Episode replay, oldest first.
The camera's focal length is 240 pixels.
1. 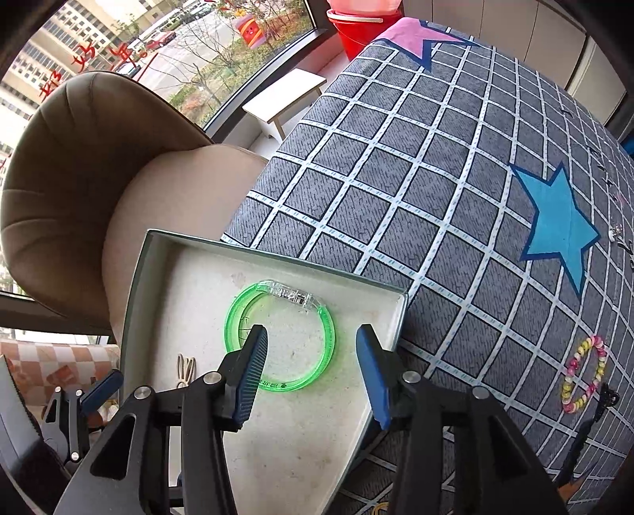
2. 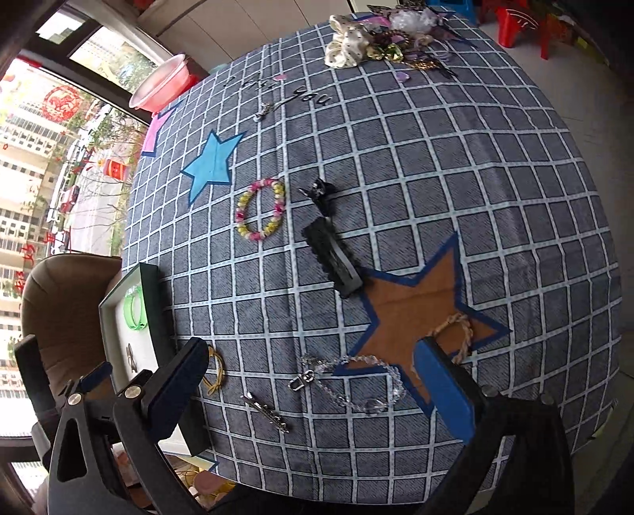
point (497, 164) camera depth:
7 inches
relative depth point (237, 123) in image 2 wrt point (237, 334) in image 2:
2 inches
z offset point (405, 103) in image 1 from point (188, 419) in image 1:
5 inches
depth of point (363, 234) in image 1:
7 inches
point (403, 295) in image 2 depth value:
8 inches
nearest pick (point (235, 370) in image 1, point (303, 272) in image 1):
Point (235, 370) in image 1
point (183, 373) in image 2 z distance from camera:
3 inches
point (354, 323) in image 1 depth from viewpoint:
6 inches
